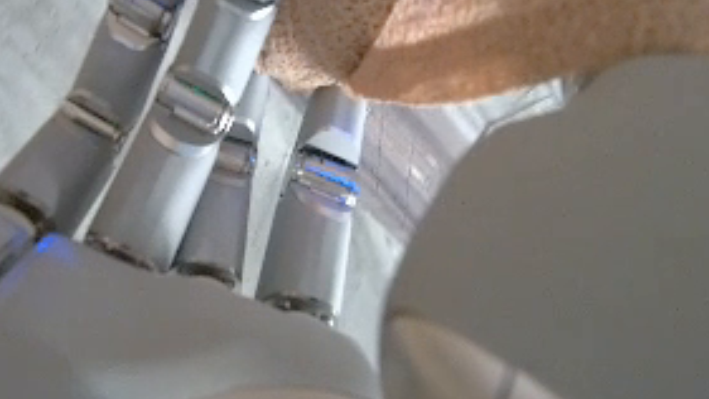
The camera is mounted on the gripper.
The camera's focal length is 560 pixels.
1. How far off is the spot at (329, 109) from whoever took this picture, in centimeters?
13.8 cm
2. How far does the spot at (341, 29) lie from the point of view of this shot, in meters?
0.119 m
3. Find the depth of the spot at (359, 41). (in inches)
4.7 in
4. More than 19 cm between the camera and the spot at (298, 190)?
No
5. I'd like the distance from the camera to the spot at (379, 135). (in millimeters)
808 mm
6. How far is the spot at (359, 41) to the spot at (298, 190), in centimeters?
3.5 cm
